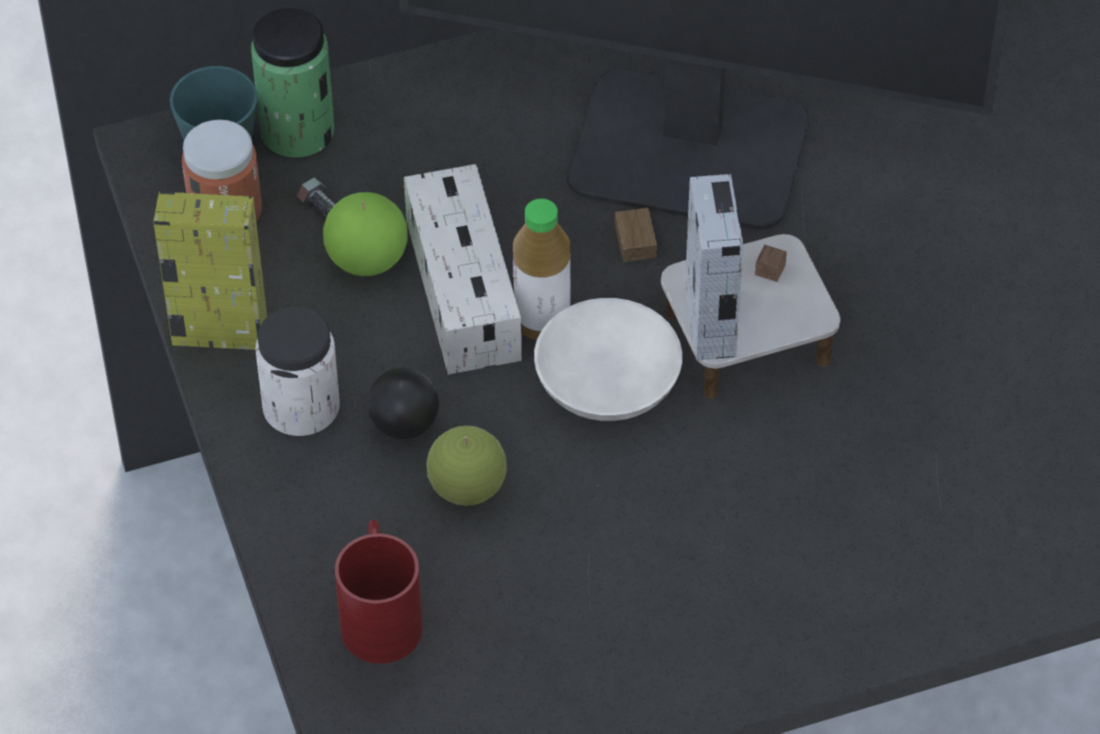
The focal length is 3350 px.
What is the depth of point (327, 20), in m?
3.638
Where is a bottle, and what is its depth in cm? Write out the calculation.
Location: (540, 267)
Edge pixels: (514, 269), (569, 269)
Size in the image = 569 - 514 = 55 px
True size ≈ 5.1 cm
Distance = focal length * true size / size in the image = 3350 * 5.1 / 55 = 310.6 cm
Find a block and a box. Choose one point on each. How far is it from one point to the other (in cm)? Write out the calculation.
Block: at (635, 235), depth ≈ 325.8 cm
Box: at (462, 269), depth ≈ 317.2 cm
Gap in the image plane ≈ 17.0 cm
Depth gap = 325.8 - 317.2 = 8.6 cm
Straight-line distance = sqrt(gap in the image plane^2 + depth gap^2) = sqrt(17.0^2 + 8.6^2) = 19.1 cm
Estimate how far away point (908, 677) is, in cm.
297.5
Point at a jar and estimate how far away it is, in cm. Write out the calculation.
Location: (292, 82)
Edge pixels: (255, 86), (329, 78)
Size in the image = sqrt((329 - 255)^2 + (86 - 78)^2) = 74 px
True size ≈ 7.3 cm
Distance = focal length * true size / size in the image = 3350 * 7.3 / 74 = 330.5 cm
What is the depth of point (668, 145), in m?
3.343
